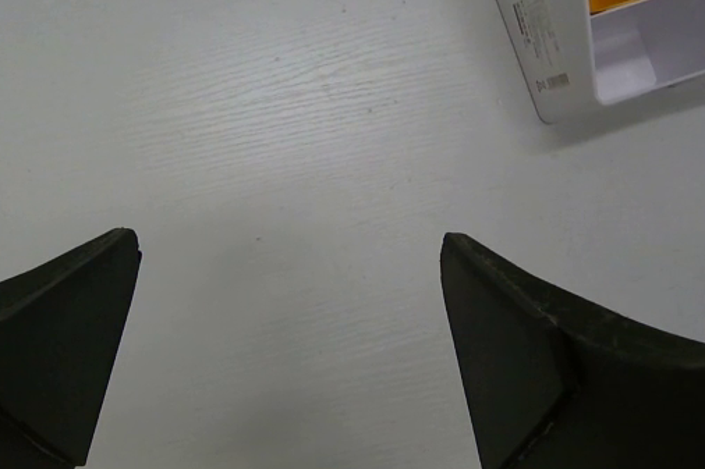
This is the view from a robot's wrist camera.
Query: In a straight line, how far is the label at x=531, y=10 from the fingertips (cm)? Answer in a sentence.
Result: The label at x=531, y=10 is 27.6 centimetres away.
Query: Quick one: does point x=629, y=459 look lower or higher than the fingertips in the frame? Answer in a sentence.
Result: Point x=629, y=459 is lower in the frame.
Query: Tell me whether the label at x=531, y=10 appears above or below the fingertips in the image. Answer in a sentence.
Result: The label at x=531, y=10 appears above the fingertips in the image.
